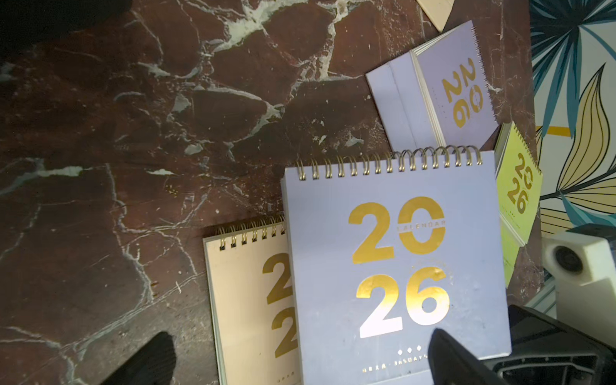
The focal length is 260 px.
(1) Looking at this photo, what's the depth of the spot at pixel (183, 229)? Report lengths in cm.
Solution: The spot at pixel (183, 229) has a depth from the camera of 18.9 cm.
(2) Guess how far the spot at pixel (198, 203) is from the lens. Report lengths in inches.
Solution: Relative to the camera, the spot at pixel (198, 203) sits at a depth of 7.7 in.
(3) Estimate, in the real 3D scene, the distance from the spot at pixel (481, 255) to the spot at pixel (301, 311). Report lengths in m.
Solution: The spot at pixel (481, 255) and the spot at pixel (301, 311) are 0.137 m apart.
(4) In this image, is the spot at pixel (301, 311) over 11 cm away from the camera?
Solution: Yes.
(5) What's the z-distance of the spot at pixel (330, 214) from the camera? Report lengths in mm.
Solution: The estimated depth of the spot at pixel (330, 214) from the camera is 164 mm.
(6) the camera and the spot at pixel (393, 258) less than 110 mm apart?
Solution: No.
